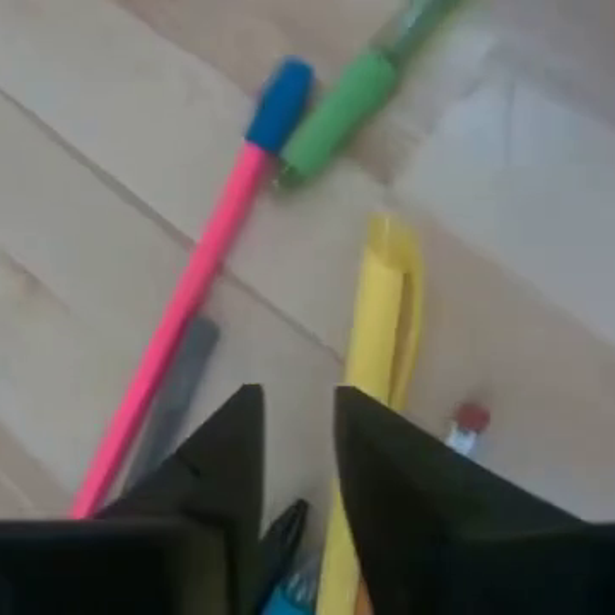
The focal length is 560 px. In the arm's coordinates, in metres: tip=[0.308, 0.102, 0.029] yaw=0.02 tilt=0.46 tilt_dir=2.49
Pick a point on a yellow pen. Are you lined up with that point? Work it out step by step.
Yellow pen: at (381, 325)
Where the gripper would land: (344, 370)
Gap right in the picture ~ 0.010 m
Gap up in the picture ~ 0.013 m
Picture right, in the arm's axes = (cos(yaw), sin(yaw)) = (cos(0.02), sin(0.02)) = (1.000, 0.020)
Picture up, in the arm's axes = (-sin(yaw), cos(yaw)) = (-0.020, 1.000)
Move = gap right * picture right + gap up * picture up = 0.010 * (1.000, 0.020) + 0.013 * (-0.020, 1.000) = (0.010, 0.013) m
Target = tip + move = (0.308, 0.102) + (0.010, 0.013) = (0.318, 0.115) m
Length of the move = sqrt(0.010**2 + 0.013**2) = 0.016 m
Lined up (within 0.02 m)? 0.016 < 0.02, so yes
